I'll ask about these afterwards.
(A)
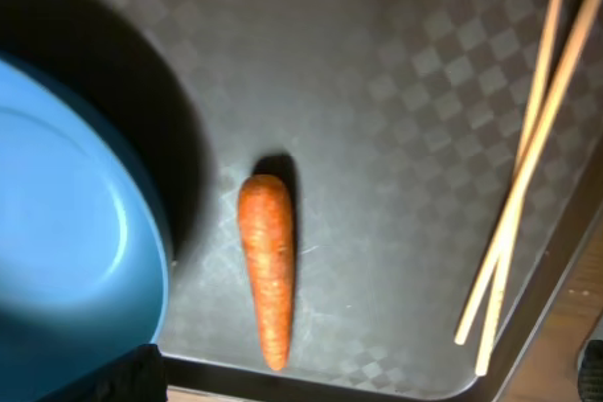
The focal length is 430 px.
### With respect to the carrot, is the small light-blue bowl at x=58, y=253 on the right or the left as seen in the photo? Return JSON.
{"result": "left"}

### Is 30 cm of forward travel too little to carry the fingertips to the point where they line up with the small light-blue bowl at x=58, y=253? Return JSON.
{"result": false}

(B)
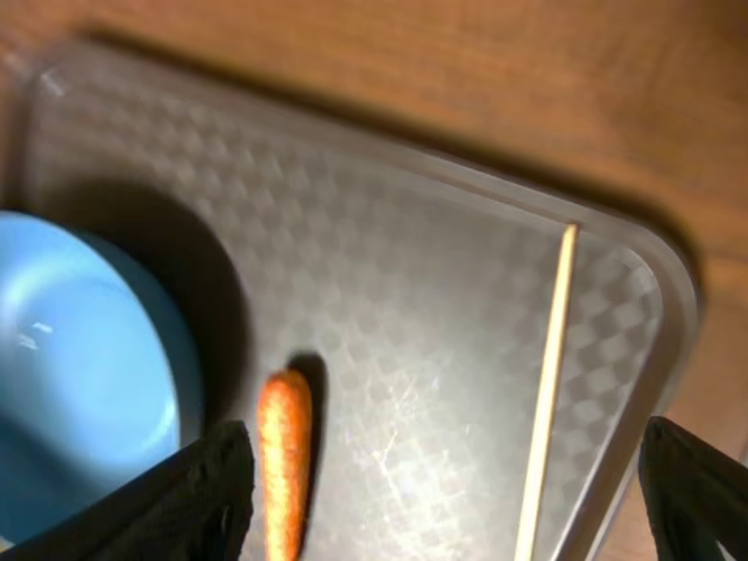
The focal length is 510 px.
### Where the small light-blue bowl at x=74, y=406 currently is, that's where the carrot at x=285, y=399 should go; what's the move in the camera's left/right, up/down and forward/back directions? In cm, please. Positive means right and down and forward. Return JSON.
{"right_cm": -16.1, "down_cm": 2.0, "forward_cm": 6.4}

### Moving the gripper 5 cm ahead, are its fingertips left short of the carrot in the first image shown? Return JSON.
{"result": true}

